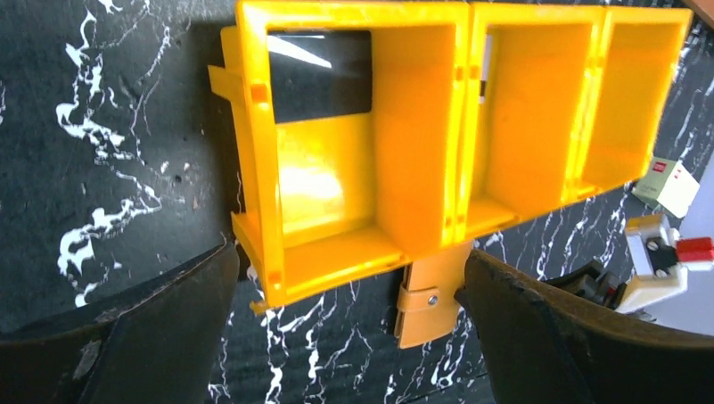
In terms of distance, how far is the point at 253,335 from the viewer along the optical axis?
0.955ft

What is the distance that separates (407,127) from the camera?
0.247 m

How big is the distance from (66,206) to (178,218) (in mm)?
57

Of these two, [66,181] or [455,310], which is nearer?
[66,181]

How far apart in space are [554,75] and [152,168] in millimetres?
278

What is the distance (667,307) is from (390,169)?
772 mm

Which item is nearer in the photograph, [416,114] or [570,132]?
[416,114]

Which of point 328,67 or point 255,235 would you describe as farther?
point 328,67

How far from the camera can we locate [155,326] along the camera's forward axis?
0.088 meters

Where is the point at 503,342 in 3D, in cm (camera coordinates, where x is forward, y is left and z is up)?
(10.9, -4.2, -4.0)

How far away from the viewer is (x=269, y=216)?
188 mm

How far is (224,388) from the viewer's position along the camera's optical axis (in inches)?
11.53

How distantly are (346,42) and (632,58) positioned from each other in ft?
0.831

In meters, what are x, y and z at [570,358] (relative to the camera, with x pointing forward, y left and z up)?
(0.076, -0.042, -0.031)

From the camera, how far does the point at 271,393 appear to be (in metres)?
0.320

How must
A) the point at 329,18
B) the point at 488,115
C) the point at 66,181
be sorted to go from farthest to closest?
the point at 488,115
the point at 66,181
the point at 329,18

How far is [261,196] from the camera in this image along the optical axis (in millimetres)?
182

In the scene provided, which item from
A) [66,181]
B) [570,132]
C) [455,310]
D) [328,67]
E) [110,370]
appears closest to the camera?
[110,370]

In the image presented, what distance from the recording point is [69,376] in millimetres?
61

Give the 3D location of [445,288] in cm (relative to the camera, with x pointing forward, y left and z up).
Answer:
(35.9, -8.2, -8.0)

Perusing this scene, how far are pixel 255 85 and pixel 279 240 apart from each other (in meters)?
0.078

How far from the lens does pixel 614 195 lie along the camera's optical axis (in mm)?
509

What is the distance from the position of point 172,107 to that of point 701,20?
23.93 inches
